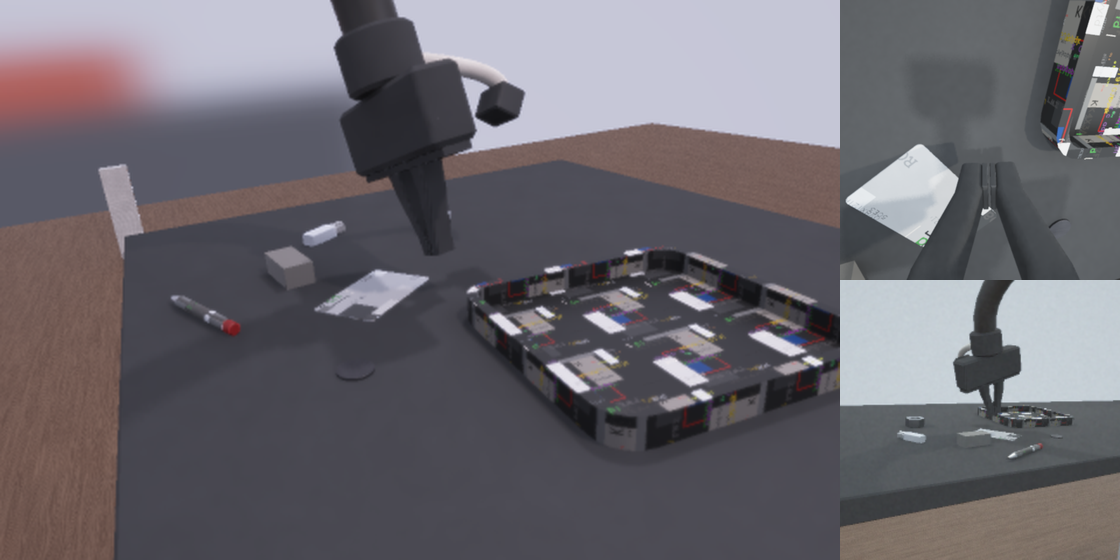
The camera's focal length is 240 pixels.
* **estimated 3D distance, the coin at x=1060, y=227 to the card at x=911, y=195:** 134mm.
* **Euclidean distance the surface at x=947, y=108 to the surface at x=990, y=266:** 154mm.
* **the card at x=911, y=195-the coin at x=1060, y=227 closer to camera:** The card.
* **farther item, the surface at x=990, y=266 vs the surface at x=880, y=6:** The surface at x=990, y=266.
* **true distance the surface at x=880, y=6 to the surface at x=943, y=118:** 56mm.
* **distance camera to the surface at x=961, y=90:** 124mm.
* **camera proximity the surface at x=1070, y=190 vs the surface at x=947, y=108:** The surface at x=947, y=108.
